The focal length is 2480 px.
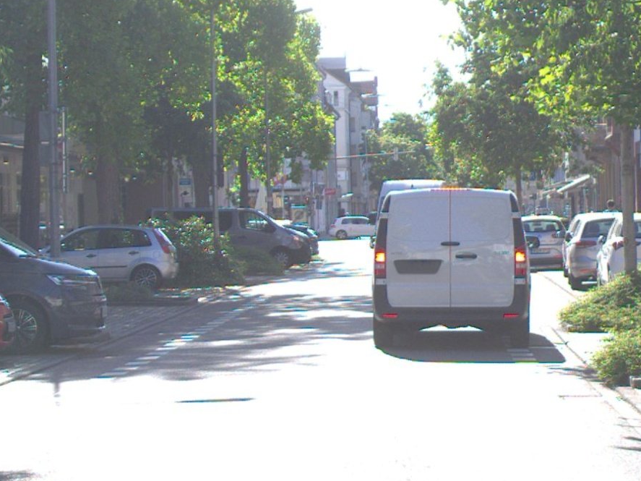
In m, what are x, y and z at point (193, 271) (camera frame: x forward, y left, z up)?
(53.66, 2.75, -0.66)

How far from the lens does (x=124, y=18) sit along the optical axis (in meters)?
43.8

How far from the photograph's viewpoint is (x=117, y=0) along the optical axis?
43681 millimetres

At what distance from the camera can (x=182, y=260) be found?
176 ft

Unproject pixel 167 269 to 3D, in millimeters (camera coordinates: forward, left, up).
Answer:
(53682, 3319, -624)

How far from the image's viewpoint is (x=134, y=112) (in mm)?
53128

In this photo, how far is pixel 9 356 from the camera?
98.2 feet

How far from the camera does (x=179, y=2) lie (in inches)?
2059

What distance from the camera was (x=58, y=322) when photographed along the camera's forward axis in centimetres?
3037

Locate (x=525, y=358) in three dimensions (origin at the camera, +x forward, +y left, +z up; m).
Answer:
(26.70, -2.20, -1.27)

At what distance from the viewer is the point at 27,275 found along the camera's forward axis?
101 feet

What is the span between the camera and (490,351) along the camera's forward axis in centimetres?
2823
